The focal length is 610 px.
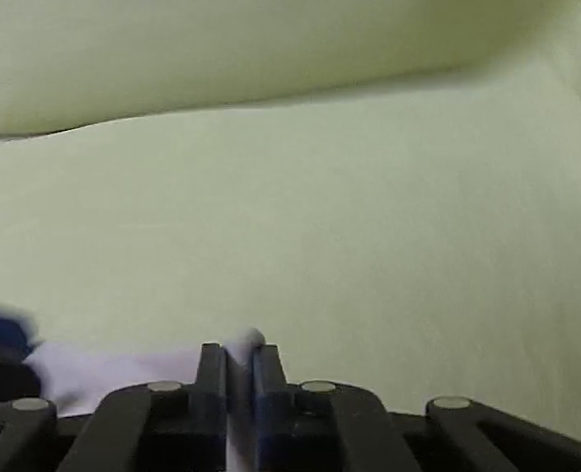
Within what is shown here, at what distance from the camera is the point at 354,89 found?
0.49m

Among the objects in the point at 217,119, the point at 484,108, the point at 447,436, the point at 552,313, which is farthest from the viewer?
the point at 217,119

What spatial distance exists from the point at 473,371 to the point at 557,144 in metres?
0.18

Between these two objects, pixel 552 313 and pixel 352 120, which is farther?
pixel 352 120

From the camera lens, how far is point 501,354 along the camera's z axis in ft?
0.68

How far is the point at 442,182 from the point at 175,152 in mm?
222

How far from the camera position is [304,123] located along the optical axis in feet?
1.48

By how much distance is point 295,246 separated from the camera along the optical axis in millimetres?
300

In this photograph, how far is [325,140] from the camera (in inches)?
16.10

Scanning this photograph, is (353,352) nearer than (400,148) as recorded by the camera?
Yes

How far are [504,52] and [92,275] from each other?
0.34 meters

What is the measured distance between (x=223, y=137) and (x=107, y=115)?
215 millimetres

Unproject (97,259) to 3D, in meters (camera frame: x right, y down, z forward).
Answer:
(-0.109, 0.013, 0.336)

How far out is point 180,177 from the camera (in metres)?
0.41

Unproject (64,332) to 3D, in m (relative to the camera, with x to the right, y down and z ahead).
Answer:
(-0.107, 0.046, 0.278)

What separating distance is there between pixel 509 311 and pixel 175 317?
0.14 m

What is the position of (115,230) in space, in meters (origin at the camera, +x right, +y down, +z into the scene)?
(-0.106, -0.003, 0.363)

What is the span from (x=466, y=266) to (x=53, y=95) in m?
0.53

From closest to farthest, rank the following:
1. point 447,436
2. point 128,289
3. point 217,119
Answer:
point 447,436, point 128,289, point 217,119

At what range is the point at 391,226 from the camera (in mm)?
296

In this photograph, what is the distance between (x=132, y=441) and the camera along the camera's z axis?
0.252ft

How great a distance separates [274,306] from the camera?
0.26 metres

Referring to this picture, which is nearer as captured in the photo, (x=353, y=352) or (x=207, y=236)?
(x=353, y=352)
